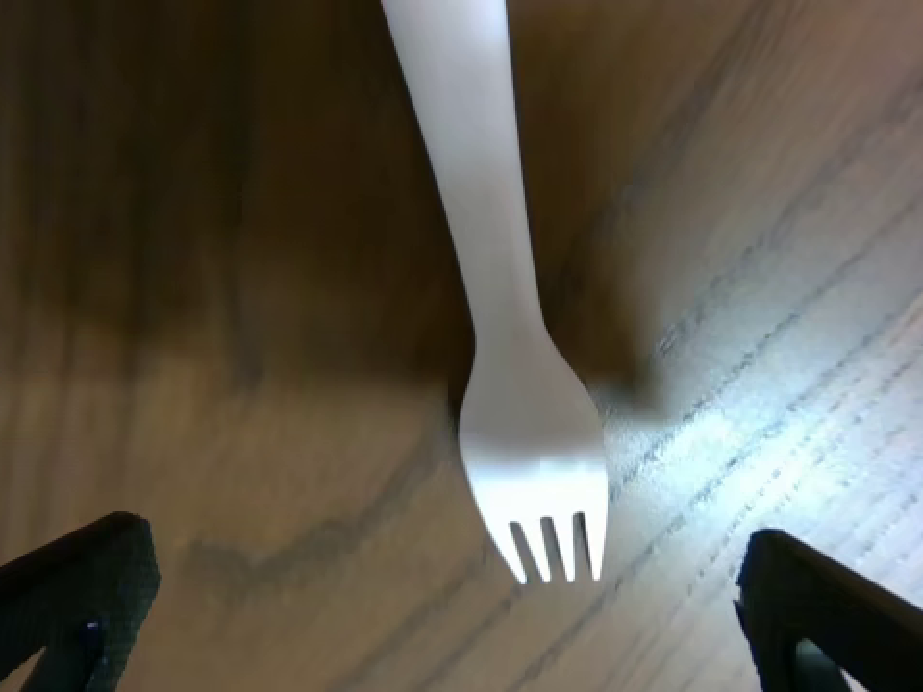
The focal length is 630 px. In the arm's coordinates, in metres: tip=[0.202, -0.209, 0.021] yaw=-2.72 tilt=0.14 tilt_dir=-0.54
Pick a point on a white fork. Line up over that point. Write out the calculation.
White fork: pixel (531, 425)
Spot straight below the gripper: (456, 465)
Error right in the image ≈ 0.014 m
Error up in the image ≈ 0.014 m
Image right, in the arm's axes = (cos(yaw), sin(yaw)) = (cos(-2.72), sin(-2.72)) = (-0.912, -0.409)
Image up, in the arm's axes = (-sin(yaw), cos(yaw)) = (0.409, -0.912)
Move = error right * image right + error up * image up = 0.014 * (-0.912, -0.409) + 0.014 * (0.409, -0.912) = (-0.007, -0.018) m
New position = tip + move = (0.202, -0.209) + (-0.007, -0.018) = (0.195, -0.227) m
Distance to move = sqrt((-0.007)^2 + (-0.018)^2) = 0.019 m
Lined up already (within 0.02 m)? 0.019 < 0.02, so yes
